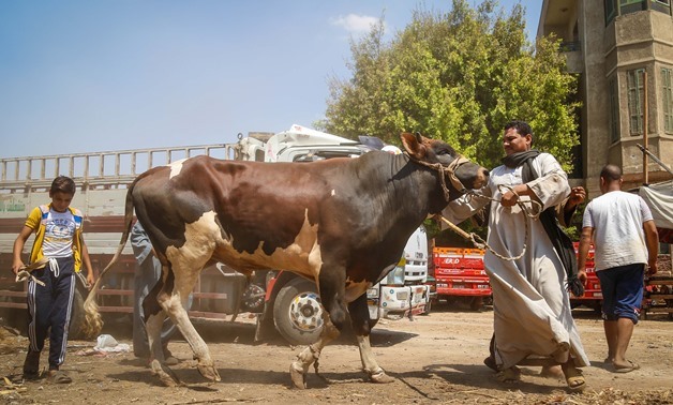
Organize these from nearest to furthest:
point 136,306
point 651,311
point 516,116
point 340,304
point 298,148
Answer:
point 340,304 → point 136,306 → point 298,148 → point 651,311 → point 516,116

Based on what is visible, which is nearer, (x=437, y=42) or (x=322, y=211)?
(x=322, y=211)

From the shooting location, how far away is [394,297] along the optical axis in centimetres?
796

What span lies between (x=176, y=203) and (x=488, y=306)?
13553 millimetres

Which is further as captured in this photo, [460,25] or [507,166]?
[460,25]

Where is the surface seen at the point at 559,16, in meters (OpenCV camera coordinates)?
(9.55, -7.95, 24.59)

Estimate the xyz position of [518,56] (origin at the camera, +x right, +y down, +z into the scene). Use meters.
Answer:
(6.05, -4.87, 19.17)

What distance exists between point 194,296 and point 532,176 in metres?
5.11

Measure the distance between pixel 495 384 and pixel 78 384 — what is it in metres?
3.75

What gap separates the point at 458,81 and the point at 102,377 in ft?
51.7

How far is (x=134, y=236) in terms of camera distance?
6730mm

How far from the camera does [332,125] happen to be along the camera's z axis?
69.3 ft

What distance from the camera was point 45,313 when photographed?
527cm

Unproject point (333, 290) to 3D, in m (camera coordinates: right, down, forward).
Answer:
(-0.02, 0.74, 4.84)

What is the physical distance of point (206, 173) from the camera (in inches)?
204

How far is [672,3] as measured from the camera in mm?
19453

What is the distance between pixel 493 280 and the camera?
5105mm

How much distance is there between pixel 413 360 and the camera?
669 centimetres

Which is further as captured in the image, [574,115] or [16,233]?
[574,115]

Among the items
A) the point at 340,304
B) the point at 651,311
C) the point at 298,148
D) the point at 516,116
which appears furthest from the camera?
the point at 516,116

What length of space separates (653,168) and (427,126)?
7.26m

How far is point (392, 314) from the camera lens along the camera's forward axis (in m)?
8.06

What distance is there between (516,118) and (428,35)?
5.24 m
